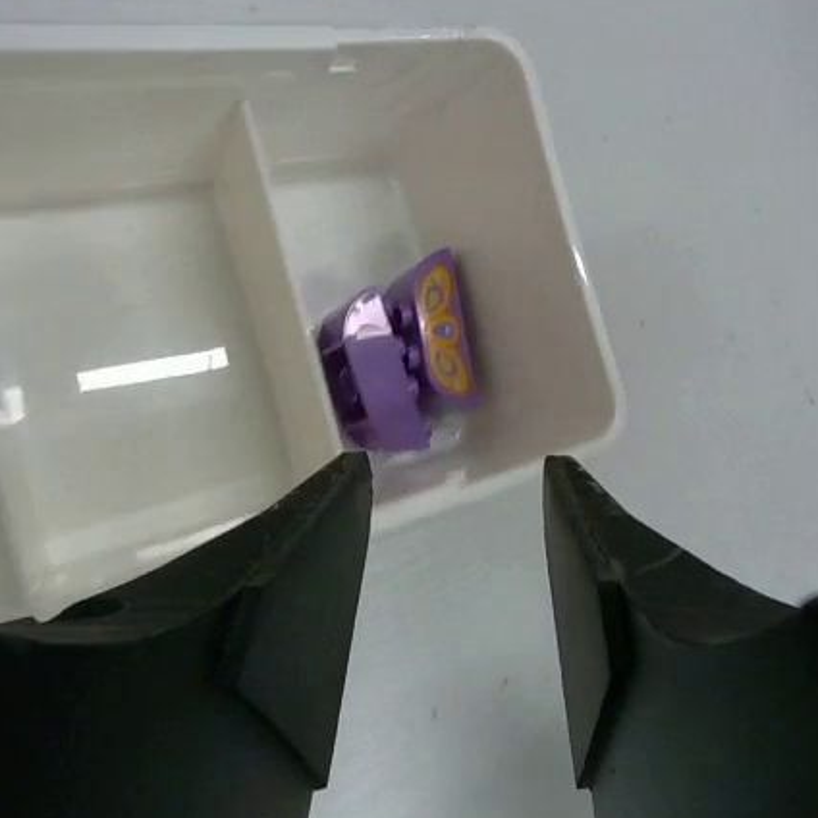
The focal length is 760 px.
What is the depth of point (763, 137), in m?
0.44
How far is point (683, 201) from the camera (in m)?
0.40
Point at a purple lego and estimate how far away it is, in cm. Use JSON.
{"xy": [396, 348], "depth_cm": 27.7}
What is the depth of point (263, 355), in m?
0.28
